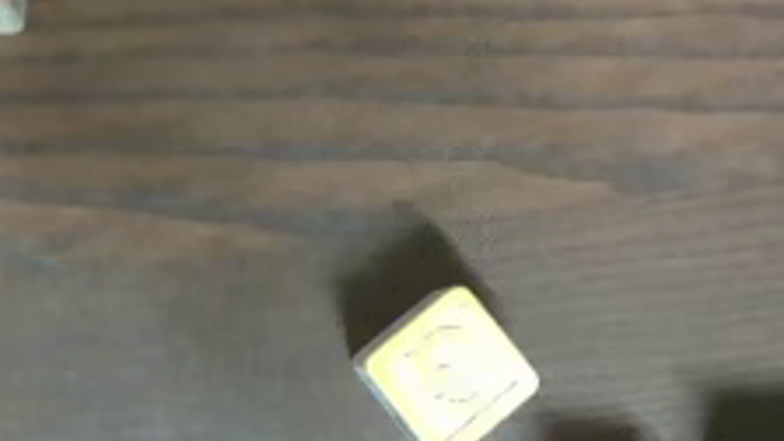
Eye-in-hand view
the yellow-faced cube at (x=446, y=372)_width: 3.1 centimetres
the yellow-faced cube at (x=446, y=372) depth value: 26.1 centimetres
